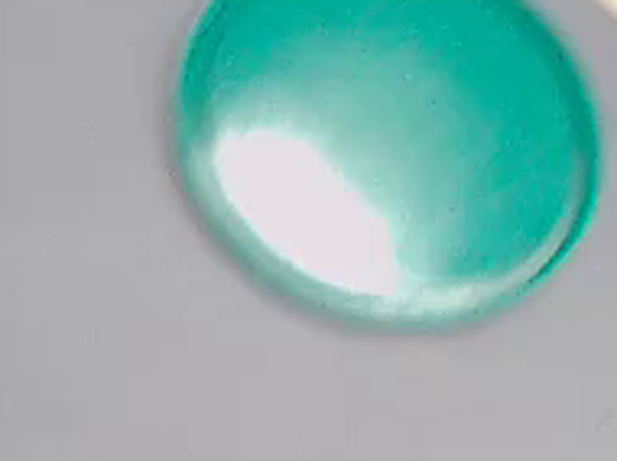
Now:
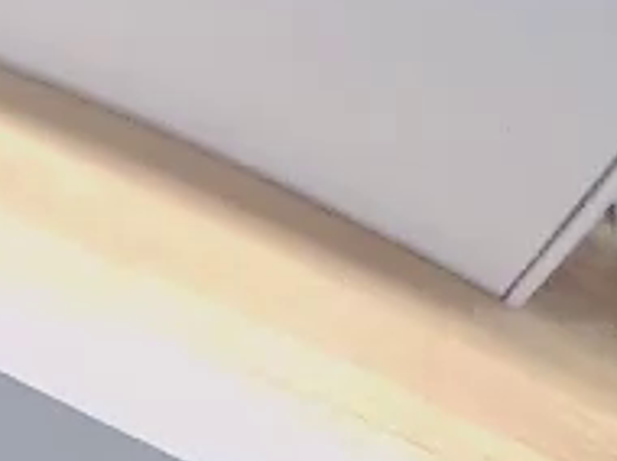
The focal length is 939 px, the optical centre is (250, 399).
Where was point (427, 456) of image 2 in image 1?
out of view
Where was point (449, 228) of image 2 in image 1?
out of view
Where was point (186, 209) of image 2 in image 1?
out of view
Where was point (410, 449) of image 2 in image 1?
out of view
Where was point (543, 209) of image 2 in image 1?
out of view
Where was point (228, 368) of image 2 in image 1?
out of view
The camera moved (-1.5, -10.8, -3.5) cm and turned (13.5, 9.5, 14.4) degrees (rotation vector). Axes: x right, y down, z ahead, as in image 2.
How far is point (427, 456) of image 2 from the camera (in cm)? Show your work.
In image 1: out of view, so can't triangulate
Estimated depth ~ 26.0 cm
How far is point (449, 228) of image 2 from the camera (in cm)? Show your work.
In image 1: out of view, so can't triangulate
Estimated depth ~ 26.8 cm
